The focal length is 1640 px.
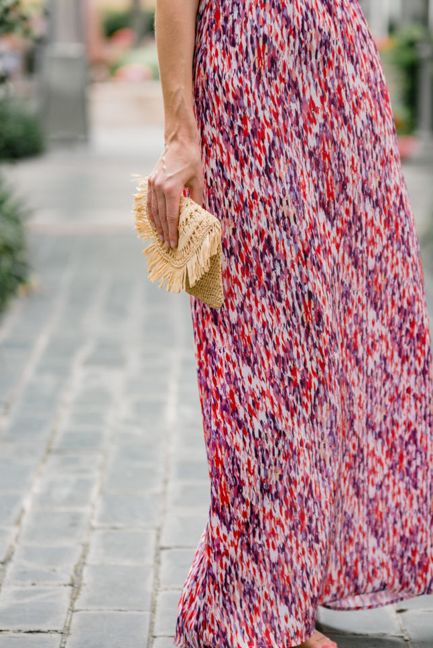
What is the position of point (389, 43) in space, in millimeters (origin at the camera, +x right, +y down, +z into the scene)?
(2781, -4512, 26227)

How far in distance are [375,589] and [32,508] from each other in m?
1.83

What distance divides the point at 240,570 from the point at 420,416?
0.58 metres

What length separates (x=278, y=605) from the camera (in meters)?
3.51

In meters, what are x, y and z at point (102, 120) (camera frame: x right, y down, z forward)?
(-2.42, -4.34, 34.79)

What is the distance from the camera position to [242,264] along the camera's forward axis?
338 centimetres

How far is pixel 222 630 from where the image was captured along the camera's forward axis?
11.6ft

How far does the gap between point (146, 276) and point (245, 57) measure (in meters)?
8.29

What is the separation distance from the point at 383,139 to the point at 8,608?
1.64 m

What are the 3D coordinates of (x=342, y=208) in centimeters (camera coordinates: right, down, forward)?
(27, -25, 351)

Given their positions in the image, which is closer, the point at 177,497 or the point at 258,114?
the point at 258,114

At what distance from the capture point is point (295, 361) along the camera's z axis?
3420 mm

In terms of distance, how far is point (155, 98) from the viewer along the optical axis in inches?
1460

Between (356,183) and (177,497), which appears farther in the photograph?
(177,497)

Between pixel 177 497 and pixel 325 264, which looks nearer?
pixel 325 264

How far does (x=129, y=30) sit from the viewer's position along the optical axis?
2557 inches

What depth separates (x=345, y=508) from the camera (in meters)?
3.74

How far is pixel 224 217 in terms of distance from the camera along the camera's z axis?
338cm

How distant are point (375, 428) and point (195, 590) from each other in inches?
21.6

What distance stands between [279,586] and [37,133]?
2130 cm

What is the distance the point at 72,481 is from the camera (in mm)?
5770
